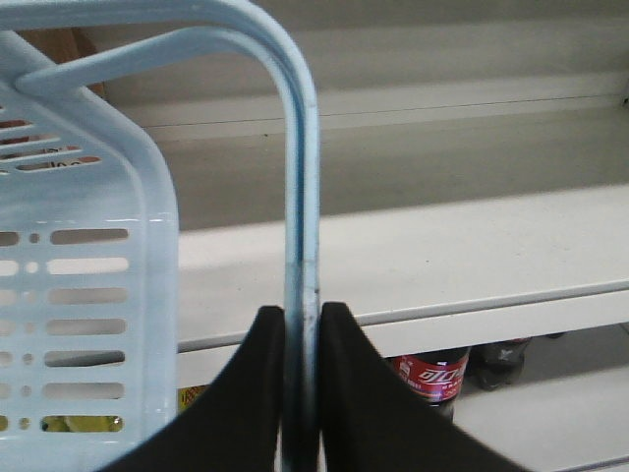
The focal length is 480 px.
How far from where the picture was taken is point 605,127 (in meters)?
0.639

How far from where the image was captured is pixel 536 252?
42.3 cm

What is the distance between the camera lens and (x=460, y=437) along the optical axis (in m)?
0.068

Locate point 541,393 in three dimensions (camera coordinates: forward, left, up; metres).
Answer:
(0.641, -0.302, -0.231)

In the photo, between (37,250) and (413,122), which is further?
(413,122)

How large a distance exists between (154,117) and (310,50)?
8.01 inches

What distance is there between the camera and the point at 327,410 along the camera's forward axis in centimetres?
9.0

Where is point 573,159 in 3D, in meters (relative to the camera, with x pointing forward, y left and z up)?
(0.565, -0.303, 0.064)

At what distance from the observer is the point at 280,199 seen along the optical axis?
19.50 inches

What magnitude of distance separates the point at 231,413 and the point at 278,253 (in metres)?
0.350

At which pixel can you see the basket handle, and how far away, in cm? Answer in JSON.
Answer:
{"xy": [298, 178], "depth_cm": 11.5}

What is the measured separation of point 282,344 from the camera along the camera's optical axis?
0.315 ft

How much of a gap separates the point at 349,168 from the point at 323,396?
46.3cm

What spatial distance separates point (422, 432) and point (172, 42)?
0.118 m

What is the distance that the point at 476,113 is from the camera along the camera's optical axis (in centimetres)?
66.5

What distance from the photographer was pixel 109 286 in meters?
0.268

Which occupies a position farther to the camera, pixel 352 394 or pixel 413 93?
pixel 413 93

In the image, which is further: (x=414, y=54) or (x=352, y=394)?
(x=414, y=54)
